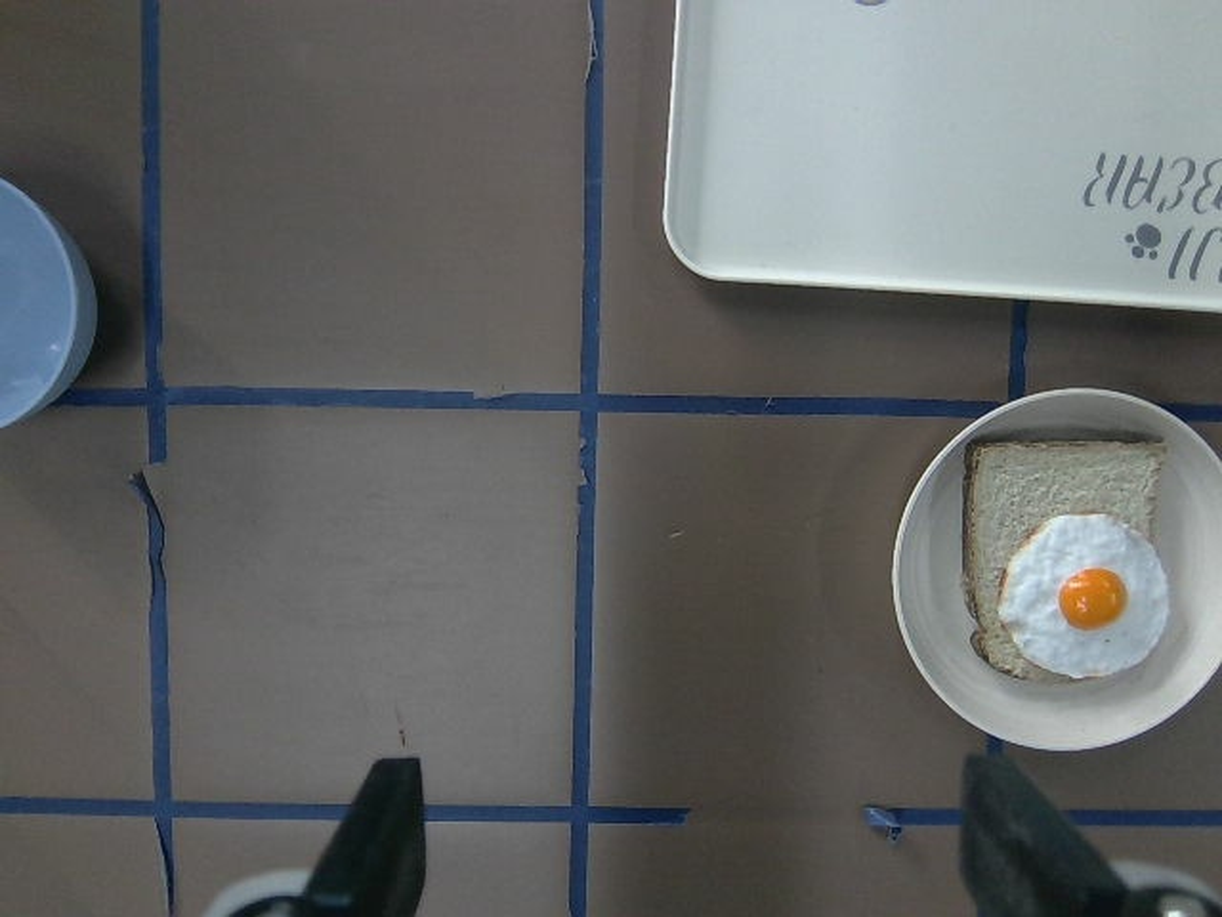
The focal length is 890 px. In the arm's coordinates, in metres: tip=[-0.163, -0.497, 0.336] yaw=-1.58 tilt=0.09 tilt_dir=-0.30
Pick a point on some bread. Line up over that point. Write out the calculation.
Bread: pixel (1020, 486)
Spot straight below the gripper: (629, 545)
Offset right in the picture: about 0.212 m
Offset up in the picture: about 0.030 m
Picture right, in the arm's axes = (cos(yaw), sin(yaw)) = (cos(-1.58), sin(-1.58)) = (-0.009, -1.000)
Picture up, in the arm's axes = (-sin(yaw), cos(yaw)) = (1.000, -0.009)
Move = offset right * picture right + offset up * picture up = 0.212 * (-0.009, -1.000) + 0.030 * (1.000, -0.009) = (0.028, -0.212) m
Target = tip + move = (-0.163, -0.497) + (0.028, -0.212) = (-0.135, -0.709) m
Distance to move = sqrt(0.028^2 + (-0.212)^2) = 0.214 m
Lined up to begin with (within 0.02 m)? 0.214 >= 0.02, so no
